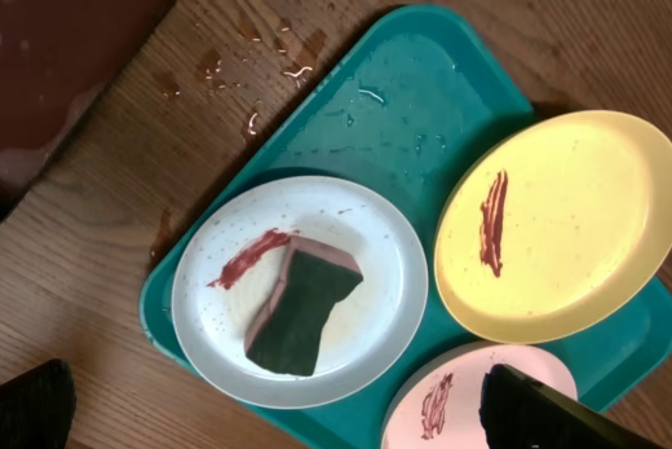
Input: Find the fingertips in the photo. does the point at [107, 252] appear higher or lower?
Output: higher
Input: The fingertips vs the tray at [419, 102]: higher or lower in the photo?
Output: lower
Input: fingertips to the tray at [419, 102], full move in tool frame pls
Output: right 0.097 metres, up 0.027 metres, forward 0.227 metres
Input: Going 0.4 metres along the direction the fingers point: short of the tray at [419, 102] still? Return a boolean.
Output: false
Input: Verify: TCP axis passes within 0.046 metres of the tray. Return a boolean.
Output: false
